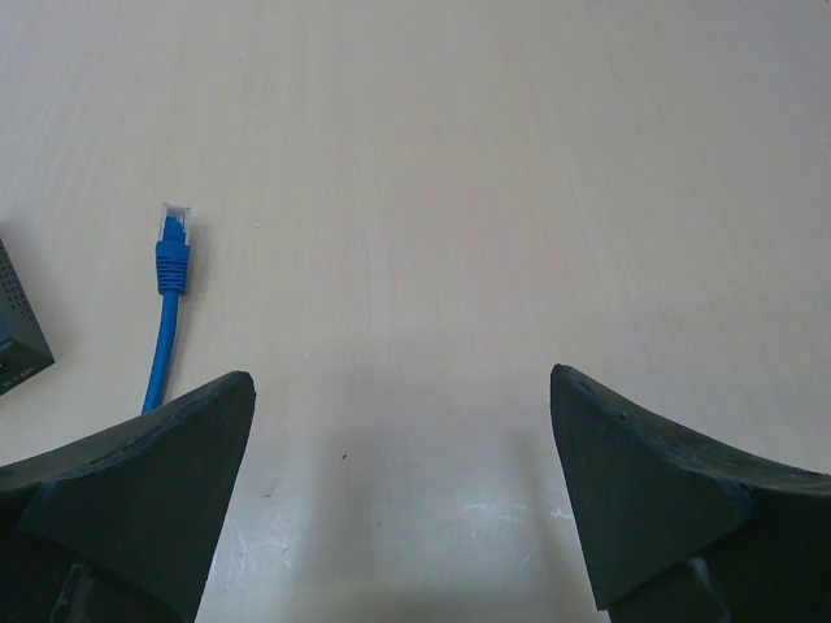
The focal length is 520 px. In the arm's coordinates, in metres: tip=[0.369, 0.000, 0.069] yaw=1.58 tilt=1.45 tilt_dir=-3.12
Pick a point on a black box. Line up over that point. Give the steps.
Black box: pixel (24, 349)
Going straight down, the gripper lands at: (417, 439)
Offset right in the image ≈ -0.156 m
Offset up in the image ≈ 0.034 m
Image right, in the arm's axes = (cos(yaw), sin(yaw)) = (cos(1.58), sin(1.58)) = (-0.009, 1.000)
Image up, in the arm's axes = (-sin(yaw), cos(yaw)) = (-1.000, -0.009)
Move = offset right × image right + offset up × image up = -0.156 × (-0.009, 1.000) + 0.034 × (-1.000, -0.009) = (-0.033, -0.156) m
New position = tip + move = (0.369, 0.000) + (-0.033, -0.156) = (0.336, -0.156) m
Distance to move = √((-0.033)² + (-0.156)²) = 0.159 m
Lined up before the move (within 0.02 m)? 0.159 ≥ 0.02, so no
